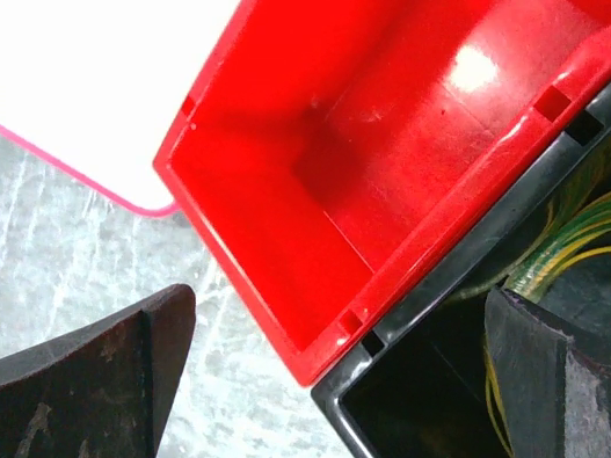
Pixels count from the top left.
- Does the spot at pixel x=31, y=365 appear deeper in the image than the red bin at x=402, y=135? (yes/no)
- No
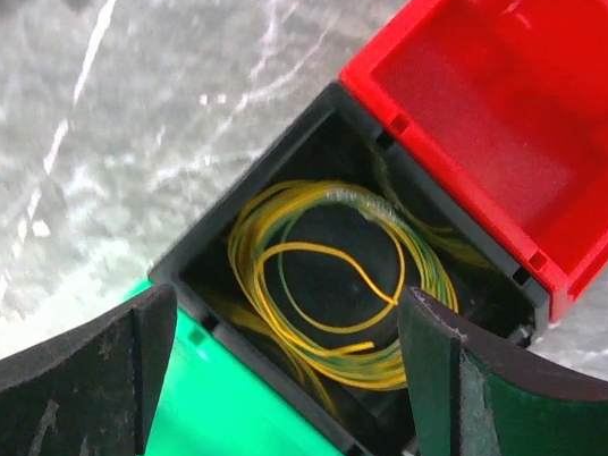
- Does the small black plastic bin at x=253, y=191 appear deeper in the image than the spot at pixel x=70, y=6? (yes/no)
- No
